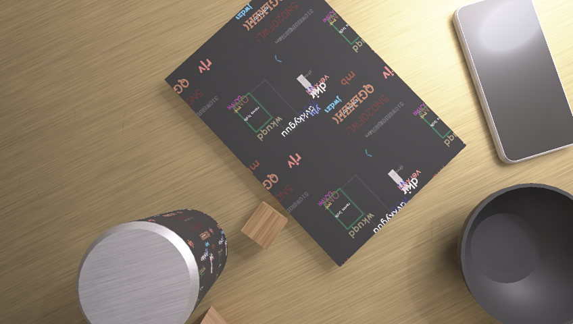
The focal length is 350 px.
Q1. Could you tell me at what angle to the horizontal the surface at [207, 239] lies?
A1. 90 deg

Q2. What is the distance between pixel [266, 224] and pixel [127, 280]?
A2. 11.7 centimetres

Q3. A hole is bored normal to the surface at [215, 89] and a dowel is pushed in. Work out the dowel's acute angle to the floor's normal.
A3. 0 deg

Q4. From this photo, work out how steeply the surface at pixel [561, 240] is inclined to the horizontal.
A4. 47 deg

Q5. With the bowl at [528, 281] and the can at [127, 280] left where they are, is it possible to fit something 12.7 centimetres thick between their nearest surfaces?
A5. yes

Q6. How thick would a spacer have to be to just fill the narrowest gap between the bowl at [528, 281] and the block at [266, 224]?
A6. 13.9 centimetres

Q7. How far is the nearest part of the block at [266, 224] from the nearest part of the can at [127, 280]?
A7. 1.8 centimetres

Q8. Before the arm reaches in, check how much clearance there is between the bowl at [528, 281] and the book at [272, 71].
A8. 4.0 centimetres

